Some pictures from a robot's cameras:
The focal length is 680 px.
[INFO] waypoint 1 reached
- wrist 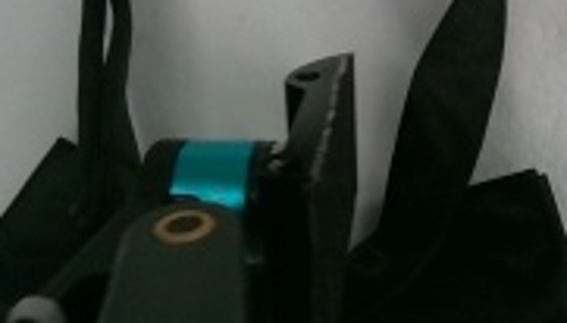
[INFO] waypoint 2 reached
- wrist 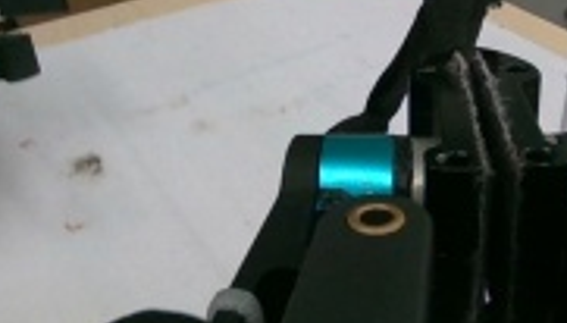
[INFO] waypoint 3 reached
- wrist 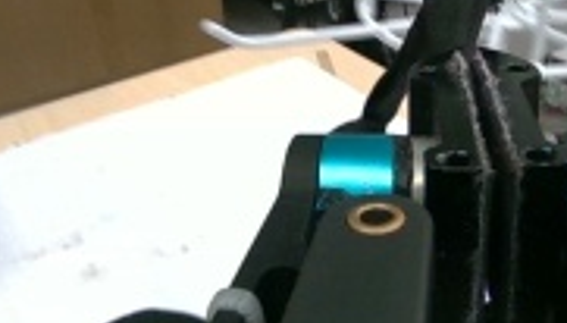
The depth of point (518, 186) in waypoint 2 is 3.0 inches.
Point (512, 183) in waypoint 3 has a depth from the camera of 3.1 inches.
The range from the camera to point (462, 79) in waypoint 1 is 4.7 inches.
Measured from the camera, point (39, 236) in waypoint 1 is 4.4 inches away.
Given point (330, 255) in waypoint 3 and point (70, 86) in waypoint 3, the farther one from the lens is point (70, 86) in waypoint 3.
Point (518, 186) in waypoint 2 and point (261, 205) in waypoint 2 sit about 12.7 inches from each other.
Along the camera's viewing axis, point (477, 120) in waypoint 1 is 4.6 inches out.
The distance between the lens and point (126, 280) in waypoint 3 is 17.2 inches.
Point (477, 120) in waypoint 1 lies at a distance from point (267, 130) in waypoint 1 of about 1.5 inches.
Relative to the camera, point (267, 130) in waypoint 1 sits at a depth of 5.1 inches.
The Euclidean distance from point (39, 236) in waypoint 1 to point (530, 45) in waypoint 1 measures 3.5 inches.
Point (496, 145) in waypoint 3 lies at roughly 3.3 inches from the camera.
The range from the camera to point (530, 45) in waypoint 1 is 4.8 inches.
